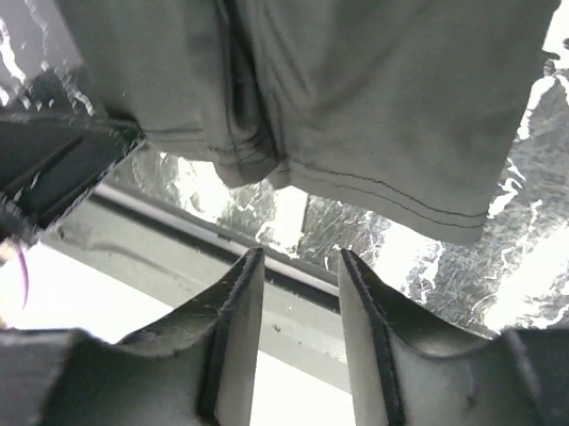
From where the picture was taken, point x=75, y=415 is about 3.9 cm away.
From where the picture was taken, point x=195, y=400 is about 6.6 cm away.
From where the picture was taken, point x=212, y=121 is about 20.1 cm away.
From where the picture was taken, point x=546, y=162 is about 16.0 cm away.
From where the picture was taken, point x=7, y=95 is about 29.8 cm away.
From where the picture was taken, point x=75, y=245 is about 42.0 cm away.
